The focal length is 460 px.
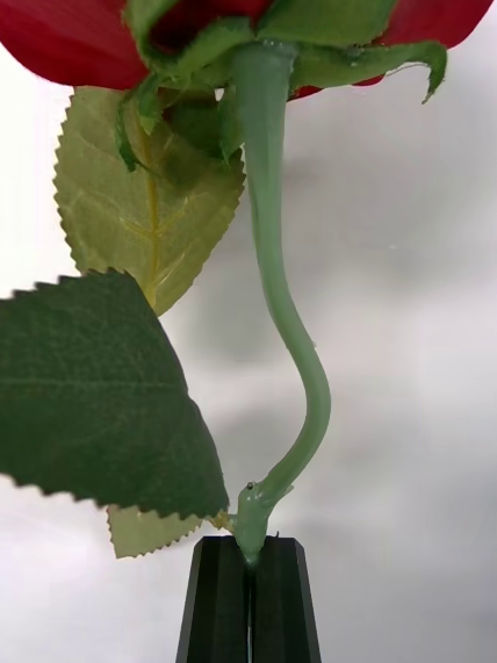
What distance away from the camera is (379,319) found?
0.489 feet

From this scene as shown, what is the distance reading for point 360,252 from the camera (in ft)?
0.486

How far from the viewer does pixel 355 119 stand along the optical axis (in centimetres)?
14.5

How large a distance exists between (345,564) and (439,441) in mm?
52

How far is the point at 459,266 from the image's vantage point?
14.7 centimetres

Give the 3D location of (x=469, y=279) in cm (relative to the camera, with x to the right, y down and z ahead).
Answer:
(7.2, -1.7, 14.7)

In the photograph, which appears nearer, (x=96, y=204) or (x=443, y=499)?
(x=96, y=204)

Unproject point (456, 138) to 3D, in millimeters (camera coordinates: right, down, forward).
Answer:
(67, -62, 144)

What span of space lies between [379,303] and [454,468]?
0.060 meters

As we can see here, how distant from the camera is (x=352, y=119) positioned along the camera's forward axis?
14.5 centimetres

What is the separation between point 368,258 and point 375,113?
4.7 centimetres

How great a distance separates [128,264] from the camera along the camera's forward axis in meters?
0.108

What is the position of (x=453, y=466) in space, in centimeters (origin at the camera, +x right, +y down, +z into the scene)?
(6.8, 4.4, 15.0)

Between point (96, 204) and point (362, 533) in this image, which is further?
point (362, 533)

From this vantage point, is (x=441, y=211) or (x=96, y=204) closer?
(x=96, y=204)

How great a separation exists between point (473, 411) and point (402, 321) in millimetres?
38

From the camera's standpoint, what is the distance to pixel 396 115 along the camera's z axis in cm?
14.5

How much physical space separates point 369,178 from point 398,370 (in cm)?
6.4

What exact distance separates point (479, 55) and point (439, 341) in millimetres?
93

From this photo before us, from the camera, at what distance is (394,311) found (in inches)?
5.86

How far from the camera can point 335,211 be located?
14.8cm
